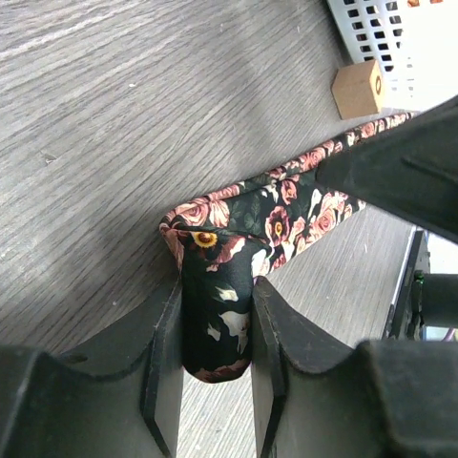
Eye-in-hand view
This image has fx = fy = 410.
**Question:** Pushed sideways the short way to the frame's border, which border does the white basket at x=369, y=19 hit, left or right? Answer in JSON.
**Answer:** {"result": "right"}

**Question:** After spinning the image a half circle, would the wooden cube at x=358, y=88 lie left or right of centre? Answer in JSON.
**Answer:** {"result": "left"}

